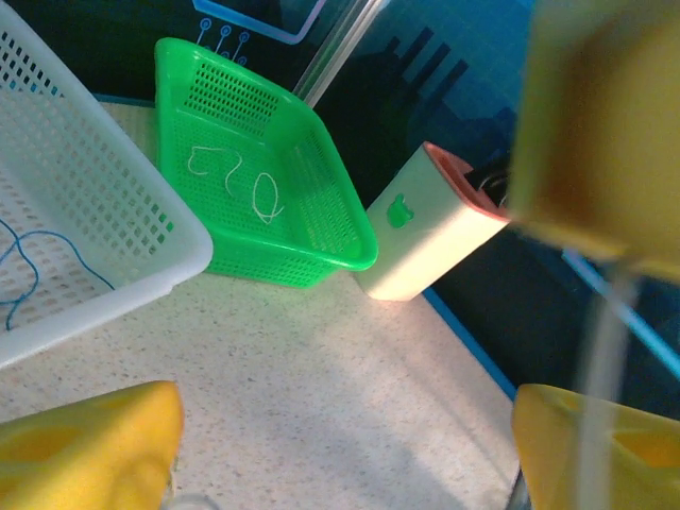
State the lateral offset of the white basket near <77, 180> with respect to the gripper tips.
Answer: 9 in to the left
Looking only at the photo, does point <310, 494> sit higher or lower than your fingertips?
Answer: lower
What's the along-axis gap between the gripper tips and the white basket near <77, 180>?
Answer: 11 in
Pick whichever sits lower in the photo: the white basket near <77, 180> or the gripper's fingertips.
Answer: the gripper's fingertips
